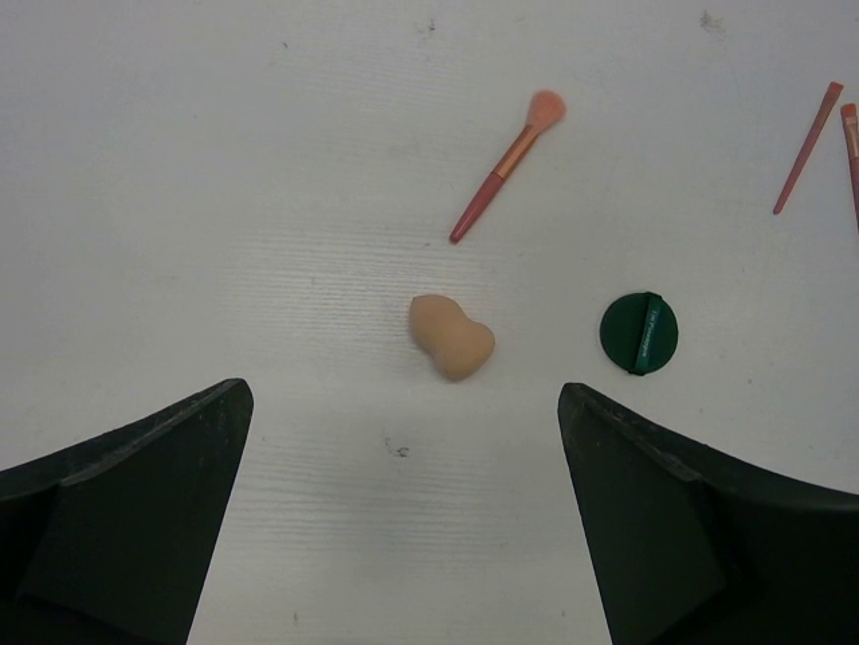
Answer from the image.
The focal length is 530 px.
the dark-green disc width estimate	0.049 metres.
measured distance the pink-tipped brush at <546, 110> to the dark-green disc at <639, 332>	0.154 metres.
